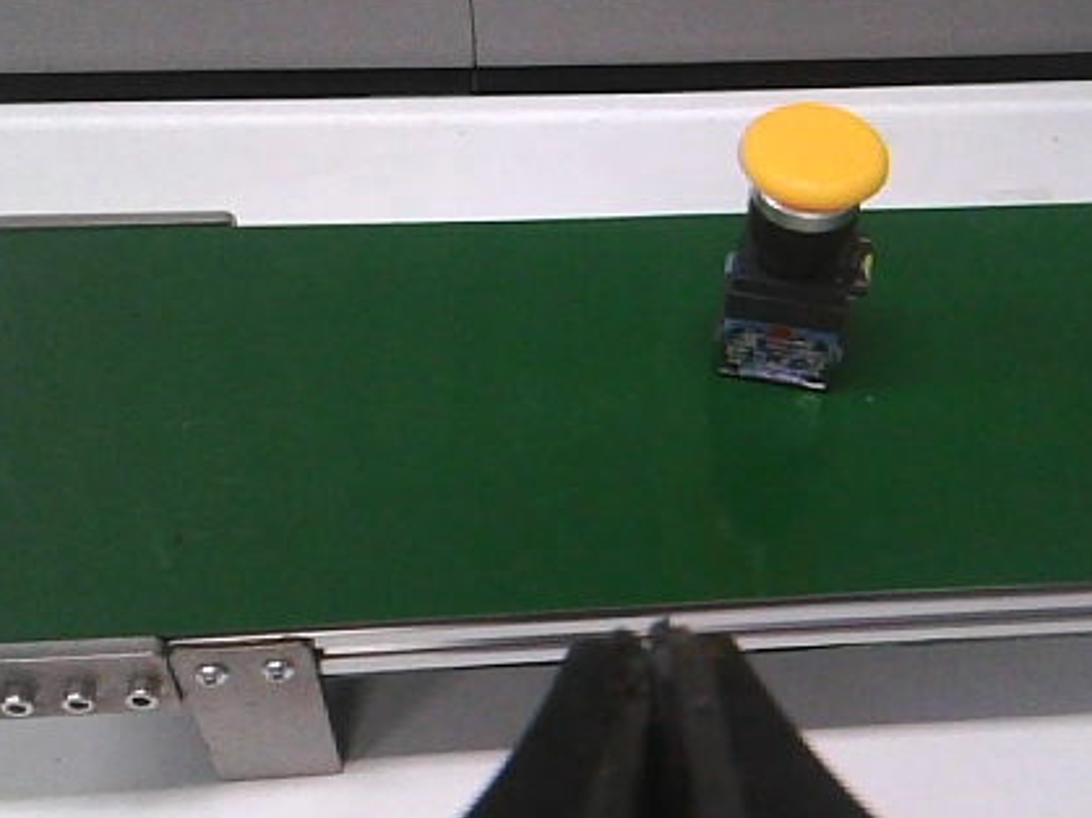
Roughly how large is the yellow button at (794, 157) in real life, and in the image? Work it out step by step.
Real size ~ 3.7 cm
Endpoints: (741, 157), (887, 157)
Size in pixels = 887 - 741 = 146 px
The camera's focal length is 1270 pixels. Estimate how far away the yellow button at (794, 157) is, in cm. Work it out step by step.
Depth = focal length * real size / size in pixels = 1270 * 3.7 / 146 = 32.2 cm
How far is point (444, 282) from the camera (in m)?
0.399
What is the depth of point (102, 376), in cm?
36.5
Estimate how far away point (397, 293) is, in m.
0.395
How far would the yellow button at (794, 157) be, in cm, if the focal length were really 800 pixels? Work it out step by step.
Depth = focal length * real size / size in pixels = 800 * 3.7 / 146 = 20.3 cm
